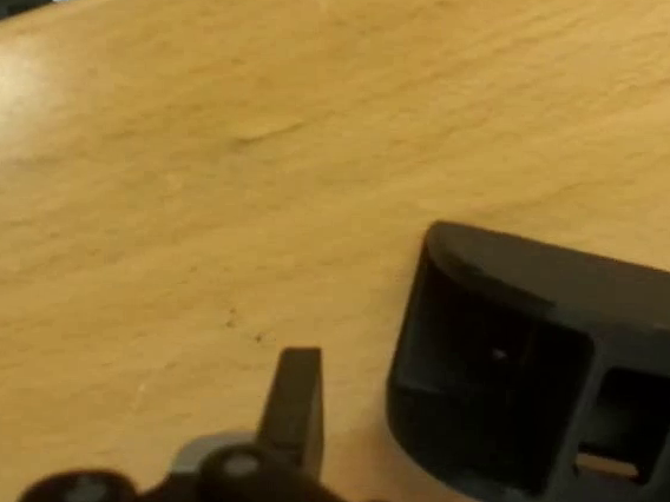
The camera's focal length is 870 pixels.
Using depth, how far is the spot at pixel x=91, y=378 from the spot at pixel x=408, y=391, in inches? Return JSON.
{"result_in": 3.1}
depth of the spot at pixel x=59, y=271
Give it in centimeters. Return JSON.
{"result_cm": 20.6}
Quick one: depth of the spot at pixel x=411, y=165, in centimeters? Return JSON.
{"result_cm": 19.2}
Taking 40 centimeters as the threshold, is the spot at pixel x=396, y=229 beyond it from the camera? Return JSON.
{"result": false}
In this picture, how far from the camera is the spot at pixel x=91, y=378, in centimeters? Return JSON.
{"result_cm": 21.3}
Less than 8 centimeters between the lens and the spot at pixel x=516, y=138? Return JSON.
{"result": false}
